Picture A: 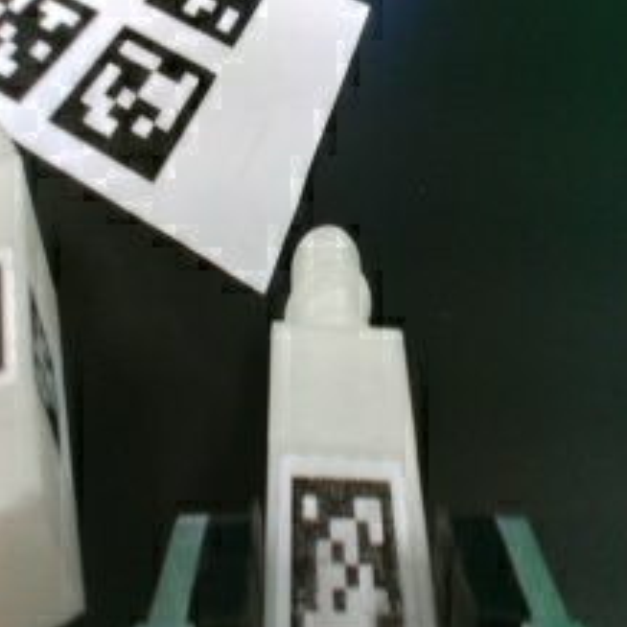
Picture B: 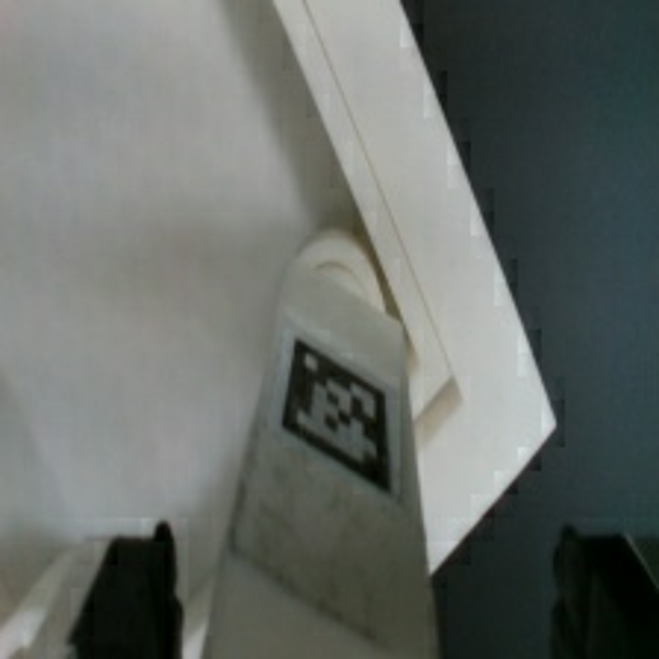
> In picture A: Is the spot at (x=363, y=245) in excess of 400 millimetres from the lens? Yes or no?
No
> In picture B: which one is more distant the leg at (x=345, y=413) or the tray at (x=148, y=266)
tray
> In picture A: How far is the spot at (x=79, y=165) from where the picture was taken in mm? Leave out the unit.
171
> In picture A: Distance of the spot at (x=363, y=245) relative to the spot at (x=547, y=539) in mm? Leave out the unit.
79
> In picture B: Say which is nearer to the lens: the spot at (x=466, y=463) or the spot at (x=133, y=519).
spot at (x=466, y=463)
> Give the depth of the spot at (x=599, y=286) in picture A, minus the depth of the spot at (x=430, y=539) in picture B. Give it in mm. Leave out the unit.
27
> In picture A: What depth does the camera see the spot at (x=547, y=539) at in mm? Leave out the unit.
126
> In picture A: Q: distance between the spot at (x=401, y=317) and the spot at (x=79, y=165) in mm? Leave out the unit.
123
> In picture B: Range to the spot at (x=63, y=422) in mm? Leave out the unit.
167
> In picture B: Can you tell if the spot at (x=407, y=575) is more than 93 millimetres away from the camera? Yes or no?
No
